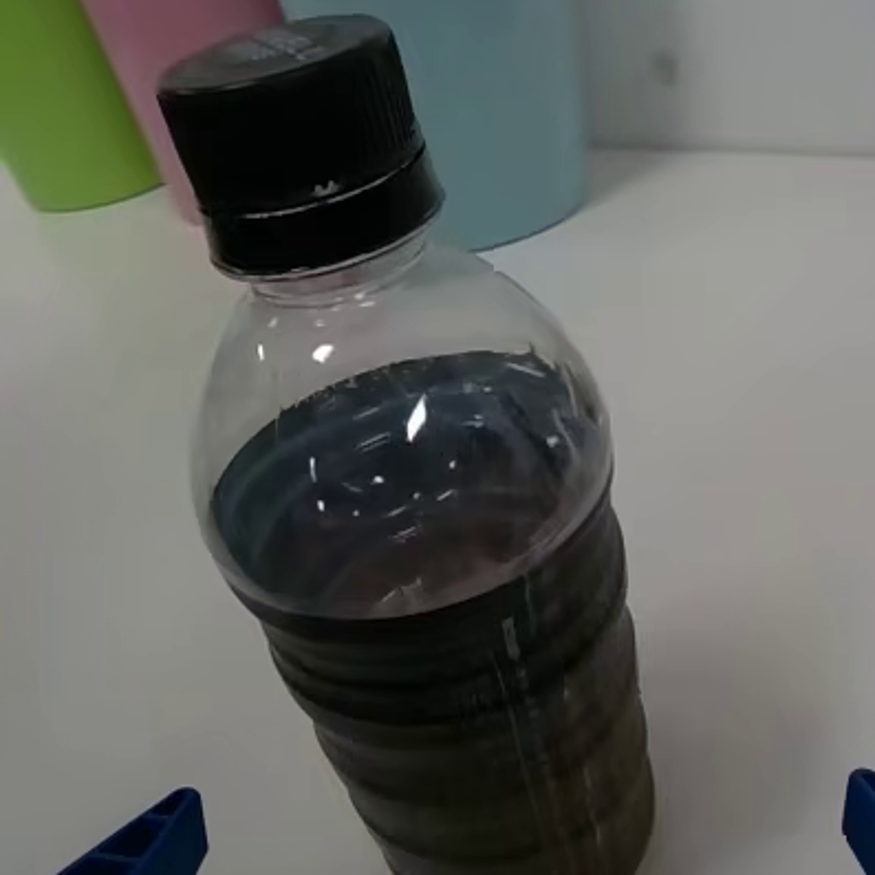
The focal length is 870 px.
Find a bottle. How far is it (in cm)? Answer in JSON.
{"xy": [430, 578], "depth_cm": 12.2}
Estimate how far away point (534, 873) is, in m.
0.178
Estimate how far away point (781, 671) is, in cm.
24.8
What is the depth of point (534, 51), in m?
0.433
